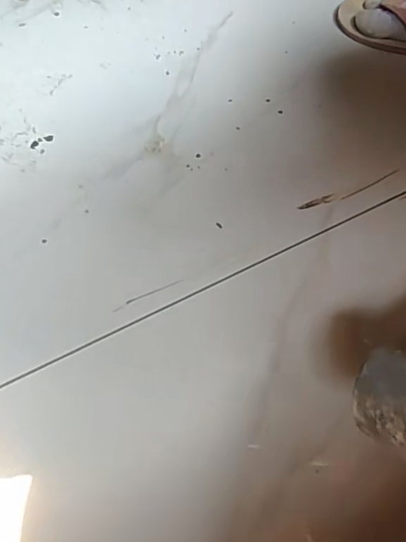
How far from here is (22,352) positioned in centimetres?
50.2

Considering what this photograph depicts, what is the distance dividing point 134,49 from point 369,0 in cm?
31.3

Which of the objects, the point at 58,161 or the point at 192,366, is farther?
the point at 58,161

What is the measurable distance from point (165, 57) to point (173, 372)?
0.36 m

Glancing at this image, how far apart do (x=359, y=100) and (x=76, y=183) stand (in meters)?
0.34

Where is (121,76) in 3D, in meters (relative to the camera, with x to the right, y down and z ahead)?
(-0.101, -0.239, 0.584)

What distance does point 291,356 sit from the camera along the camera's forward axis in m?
0.48

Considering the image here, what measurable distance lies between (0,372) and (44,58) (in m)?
0.35

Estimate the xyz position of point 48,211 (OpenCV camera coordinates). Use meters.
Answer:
(-0.155, -0.067, 0.537)

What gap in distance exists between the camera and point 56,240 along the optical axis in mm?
529

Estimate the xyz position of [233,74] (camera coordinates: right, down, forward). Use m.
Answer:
(0.036, -0.238, 0.562)

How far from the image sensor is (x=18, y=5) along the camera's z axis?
628 mm

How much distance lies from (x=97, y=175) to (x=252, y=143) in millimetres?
172

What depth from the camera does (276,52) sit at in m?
0.57

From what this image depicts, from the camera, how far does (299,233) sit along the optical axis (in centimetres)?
50.5

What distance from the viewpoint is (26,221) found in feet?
1.76

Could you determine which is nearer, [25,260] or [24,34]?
[25,260]

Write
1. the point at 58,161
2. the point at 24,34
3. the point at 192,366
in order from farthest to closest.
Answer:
the point at 24,34, the point at 58,161, the point at 192,366

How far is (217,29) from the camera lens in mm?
585

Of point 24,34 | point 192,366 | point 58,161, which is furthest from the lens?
point 24,34

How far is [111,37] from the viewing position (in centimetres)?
59.7

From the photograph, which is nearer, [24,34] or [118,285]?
[118,285]

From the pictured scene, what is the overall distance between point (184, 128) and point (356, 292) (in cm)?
26.0
